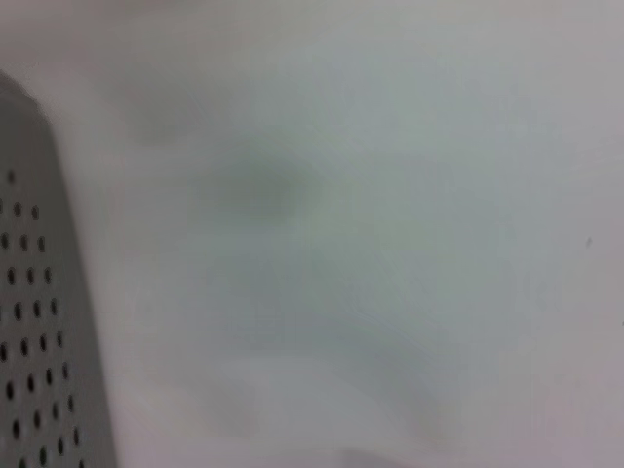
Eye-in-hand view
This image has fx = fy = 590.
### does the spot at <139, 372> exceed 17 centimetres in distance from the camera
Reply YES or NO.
YES.

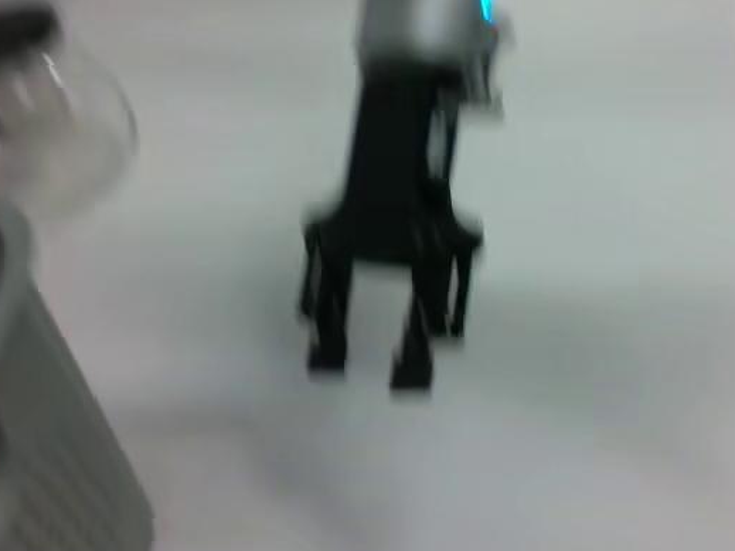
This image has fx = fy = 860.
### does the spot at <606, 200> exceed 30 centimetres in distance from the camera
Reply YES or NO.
YES.

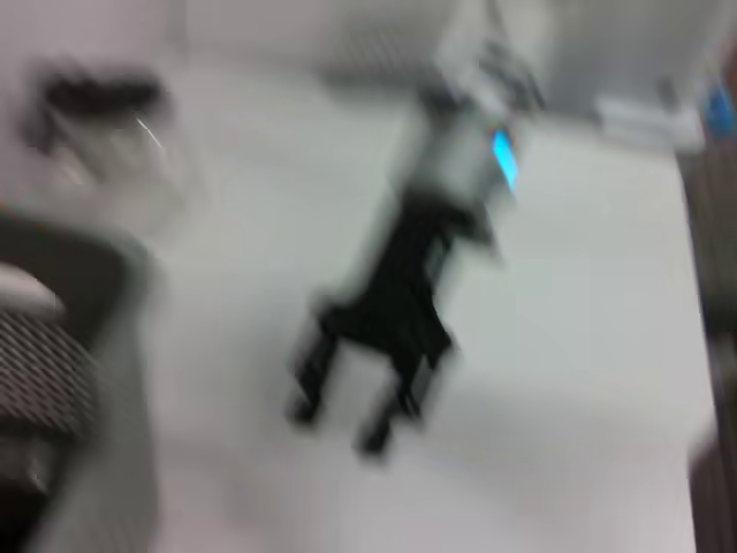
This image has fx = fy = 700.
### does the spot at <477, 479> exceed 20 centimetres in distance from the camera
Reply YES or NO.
YES.

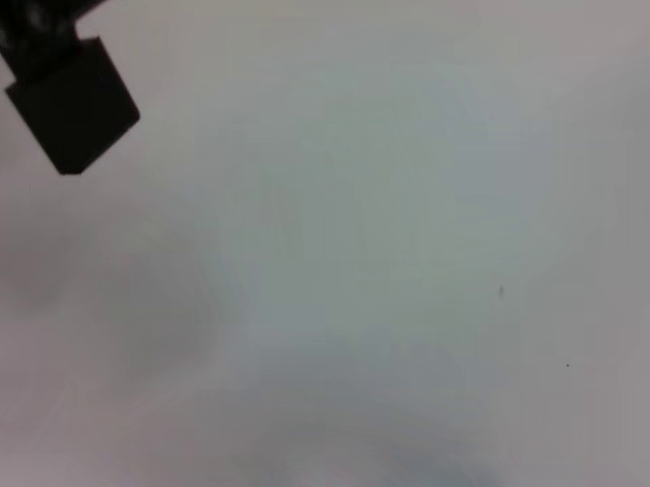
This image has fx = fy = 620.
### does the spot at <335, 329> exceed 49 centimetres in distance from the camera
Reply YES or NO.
NO.

